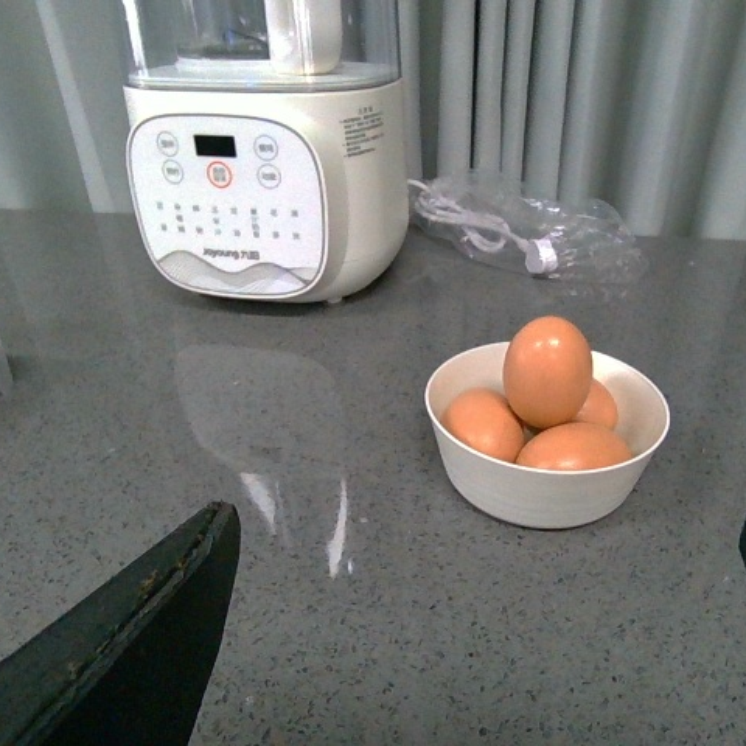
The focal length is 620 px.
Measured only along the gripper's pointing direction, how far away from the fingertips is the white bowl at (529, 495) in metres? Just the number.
0.134

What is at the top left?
A white Joyoung kitchen appliance

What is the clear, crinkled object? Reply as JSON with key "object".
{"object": "plastic bag"}

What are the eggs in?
A white bowl

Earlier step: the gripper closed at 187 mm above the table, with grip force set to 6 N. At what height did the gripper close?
The gripper closed at 187 mm above the table.

